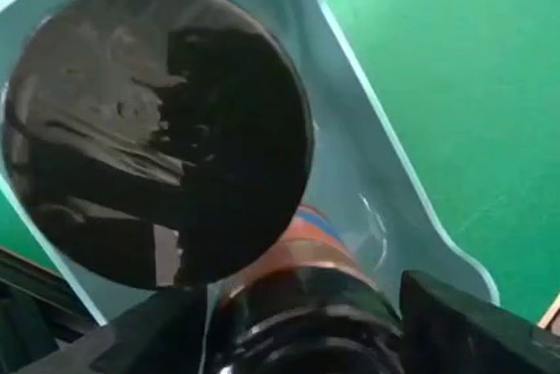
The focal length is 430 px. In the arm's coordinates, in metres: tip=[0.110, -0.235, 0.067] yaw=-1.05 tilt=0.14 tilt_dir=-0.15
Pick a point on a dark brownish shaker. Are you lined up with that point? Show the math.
Dark brownish shaker: at (305, 317)
Spot straight below the gripper: (306, 287)
Offset right in the image ~ -0.006 m
Offset up in the image ~ 0.008 m (as if seen from straight overhead; perspective puts the point's pixel below the landing spot)
Image right, in the arm's axes = (cos(yaw), sin(yaw)) = (cos(-1.05), sin(-1.05)) = (0.498, -0.867)
Image up, in the arm's axes = (-sin(yaw), cos(yaw)) = (0.867, 0.498)
Move = offset right * image right + offset up * image up = -0.006 * (0.498, -0.867) + 0.008 * (0.867, 0.498) = (0.004, 0.009) m
Target = tip + move = (0.110, -0.235) + (0.004, 0.009) = (0.114, -0.226) m
Distance to move = sqrt(0.004**2 + 0.009**2) = 0.010 m
Lined up (within 0.02 m)? 0.010 < 0.02, so yes
